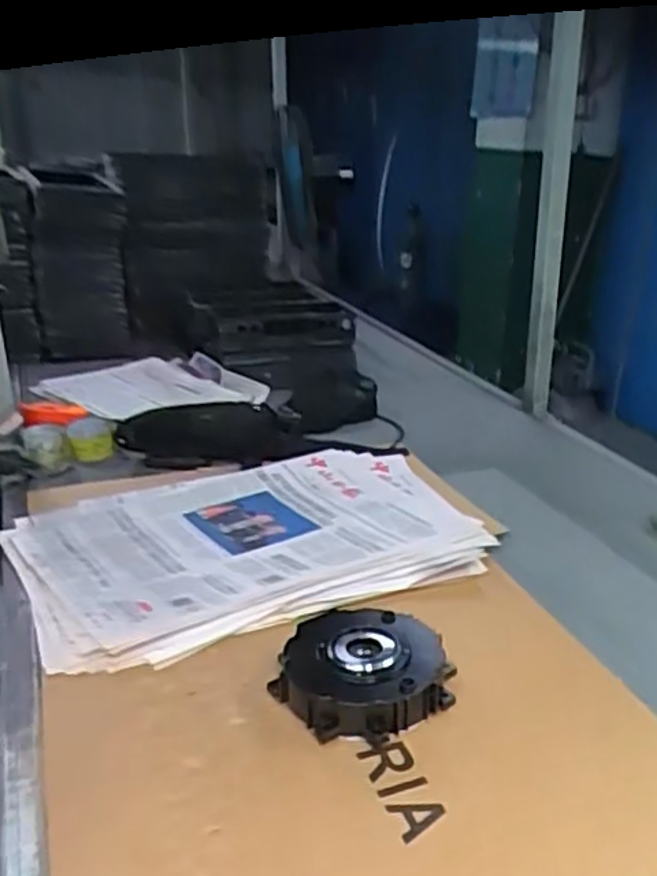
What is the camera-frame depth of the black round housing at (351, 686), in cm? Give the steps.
Edge pixels: (271, 680), (451, 679)
Actual size across the view ≈ 19.3 cm
Size in the image = √((451 - 271)² + (680 - 679)²) = 180 px
Focal length ≈ 810 px
Depth = focal length · actual size / size in the image = 810 · 19.3 / 180 = 86.8 cm
